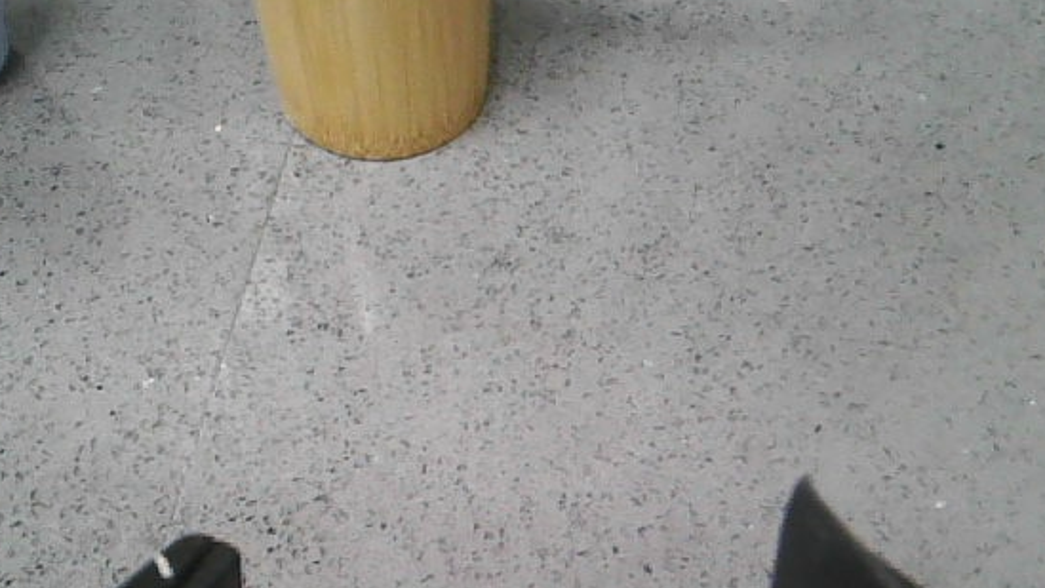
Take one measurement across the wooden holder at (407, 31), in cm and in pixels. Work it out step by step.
Actual size: about 7.4 cm
Edge pixels: (263, 31), (488, 31)
Size in the image = 488 - 263 = 225 px
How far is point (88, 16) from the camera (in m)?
0.383
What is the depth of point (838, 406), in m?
0.292
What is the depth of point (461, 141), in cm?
34.8
